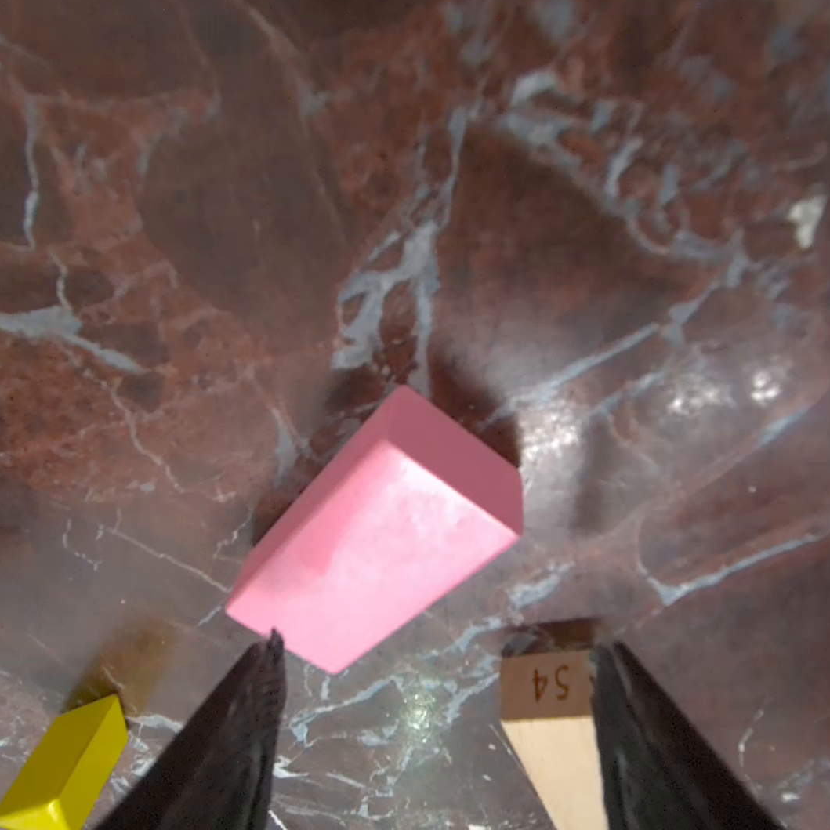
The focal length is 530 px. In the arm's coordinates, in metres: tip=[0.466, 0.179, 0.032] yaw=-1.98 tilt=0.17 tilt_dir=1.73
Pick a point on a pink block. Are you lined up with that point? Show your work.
Pink block: at (406, 514)
Spot straight below the gripper: (454, 553)
Offset right in the picture ≈ -0.007 m
Offset up in the picture ≈ 0.026 m
Picture right, in the arm's axes = (cos(yaw), sin(yaw)) = (cos(-1.98), sin(-1.98)) = (-0.398, -0.917)
Picture up, in the arm's axes = (-sin(yaw), cos(yaw)) = (0.917, -0.398)
Move = offset right · picture right + offset up · picture up = -0.007 · (-0.398, -0.917) + 0.026 · (0.917, -0.398) = (0.027, -0.004) m
Goal = tip + move = (0.466, 0.179) + (0.027, -0.004) = (0.493, 0.175) m
Distance to move = √(0.027² + (-0.004)²) = 0.027 m
Lined up (within 0.02 m)? 0.027 ≥ 0.02, so no
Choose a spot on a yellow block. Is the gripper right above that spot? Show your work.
Yellow block: at (67, 773)
Spot straight below the gripper: (454, 553)
Offset right in the picture ≈ -0.108 m
Offset up in the picture ≈ -0.083 m
Picture right, in the arm's axes = (cos(yaw), sin(yaw)) = (cos(-1.98), sin(-1.98)) = (-0.398, -0.917)
Picture up, in the arm's axes = (-sin(yaw), cos(yaw)) = (0.917, -0.398)
Move = offset right · picture right + offset up · picture up = -0.108 · (-0.398, -0.917) + (-0.083) · (0.917, -0.398) = (-0.033, 0.132) m
Goal = tip + move = (0.466, 0.179) + (-0.033, 0.132) = (0.433, 0.311) m
Distance to move = √((-0.033)² + 0.132²) = 0.136 m
Lined up (within 0.02 m)? 0.136 ≥ 0.02, so no
